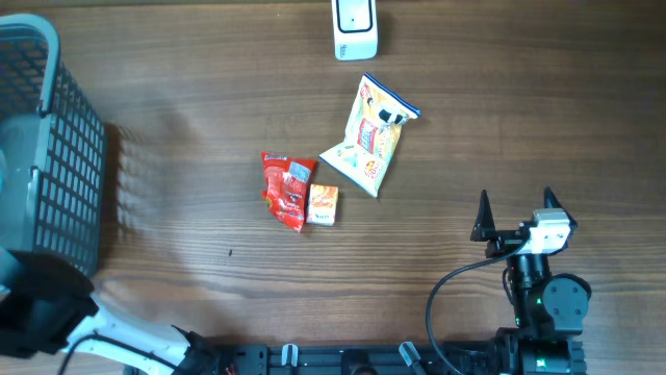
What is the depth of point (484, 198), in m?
0.726
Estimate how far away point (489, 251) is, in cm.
71.6
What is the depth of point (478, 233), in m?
0.703
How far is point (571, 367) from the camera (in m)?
0.624
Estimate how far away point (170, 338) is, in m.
0.660
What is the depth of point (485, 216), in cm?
70.3
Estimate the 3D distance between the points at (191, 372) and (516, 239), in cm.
50.8
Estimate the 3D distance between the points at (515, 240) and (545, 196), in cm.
11.1
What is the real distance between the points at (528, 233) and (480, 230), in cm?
6.7
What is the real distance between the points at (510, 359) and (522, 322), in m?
0.055
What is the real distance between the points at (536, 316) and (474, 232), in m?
0.156
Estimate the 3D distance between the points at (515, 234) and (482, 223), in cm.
4.8
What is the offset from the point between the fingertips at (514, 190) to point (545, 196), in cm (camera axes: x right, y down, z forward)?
4.8, 1.0, -0.3
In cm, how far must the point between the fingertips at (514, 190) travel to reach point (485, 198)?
5.5
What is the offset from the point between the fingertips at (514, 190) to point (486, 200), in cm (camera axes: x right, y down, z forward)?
-5.0, 1.6, -2.0
